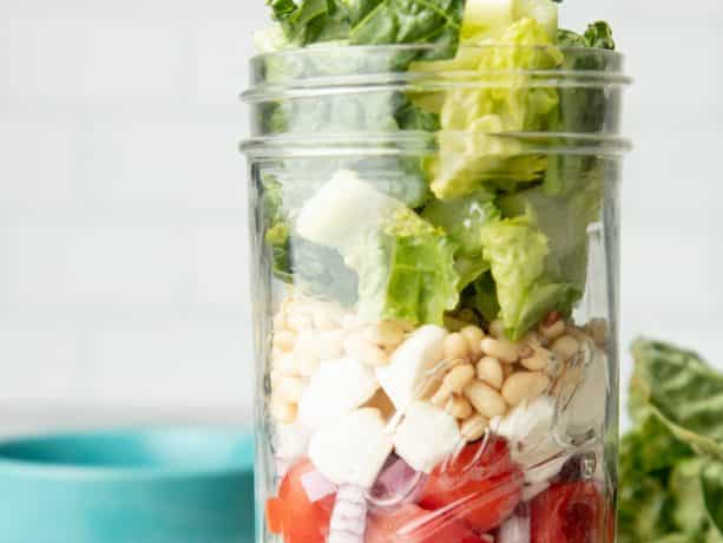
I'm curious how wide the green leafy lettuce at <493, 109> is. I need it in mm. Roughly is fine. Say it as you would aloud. Thirty millimetres.
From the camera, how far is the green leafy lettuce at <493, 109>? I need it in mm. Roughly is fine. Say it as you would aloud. Four hundred ninety-six millimetres.
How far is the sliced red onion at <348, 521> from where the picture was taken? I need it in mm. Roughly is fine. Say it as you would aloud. Five hundred ten millimetres.
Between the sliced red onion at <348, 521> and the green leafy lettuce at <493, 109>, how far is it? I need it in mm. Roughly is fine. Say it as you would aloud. Ninety-four millimetres.
